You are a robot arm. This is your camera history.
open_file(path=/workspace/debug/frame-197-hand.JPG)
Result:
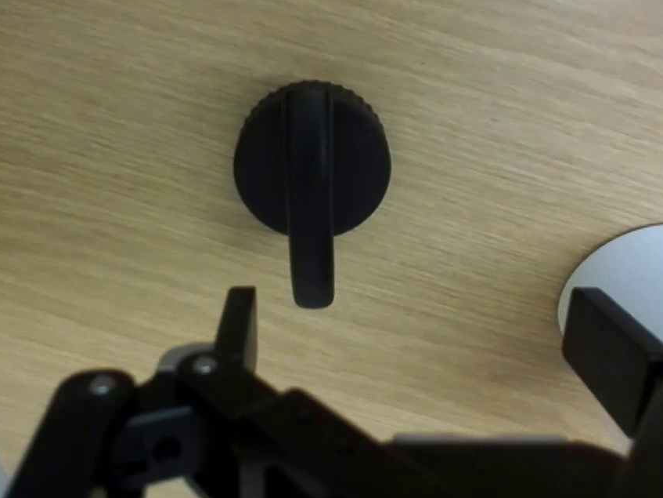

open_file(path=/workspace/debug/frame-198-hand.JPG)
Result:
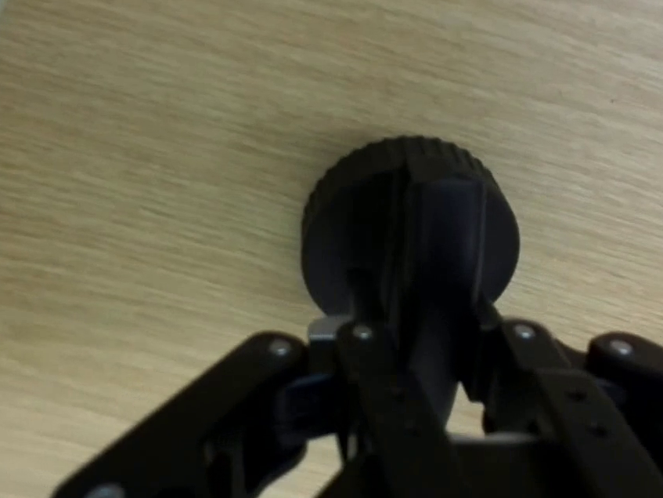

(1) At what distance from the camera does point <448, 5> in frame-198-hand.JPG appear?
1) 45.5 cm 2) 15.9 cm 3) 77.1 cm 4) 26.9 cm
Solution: 2)
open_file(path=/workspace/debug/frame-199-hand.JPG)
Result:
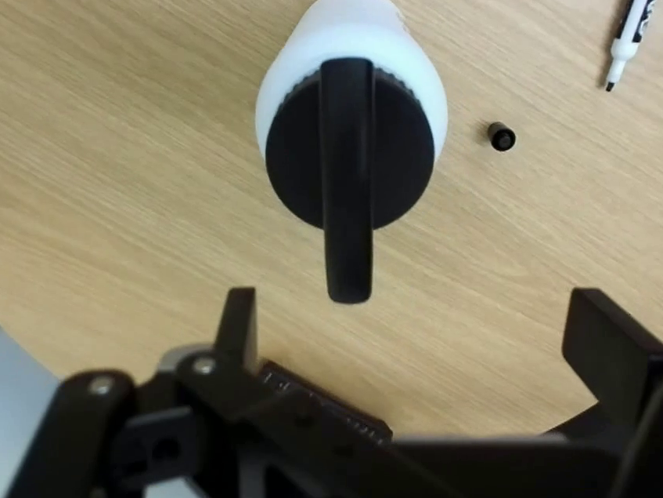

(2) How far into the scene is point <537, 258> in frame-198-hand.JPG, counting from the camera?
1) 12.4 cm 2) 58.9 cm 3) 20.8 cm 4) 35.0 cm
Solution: 3)
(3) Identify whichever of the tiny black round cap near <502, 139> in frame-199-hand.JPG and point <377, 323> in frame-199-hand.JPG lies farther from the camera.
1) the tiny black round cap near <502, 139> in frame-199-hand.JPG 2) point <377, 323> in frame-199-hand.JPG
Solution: 2)
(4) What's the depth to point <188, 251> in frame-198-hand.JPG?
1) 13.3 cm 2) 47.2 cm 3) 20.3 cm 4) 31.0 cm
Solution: 3)
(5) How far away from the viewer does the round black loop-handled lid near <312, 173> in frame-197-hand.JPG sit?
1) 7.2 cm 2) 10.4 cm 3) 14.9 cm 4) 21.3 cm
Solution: 4)
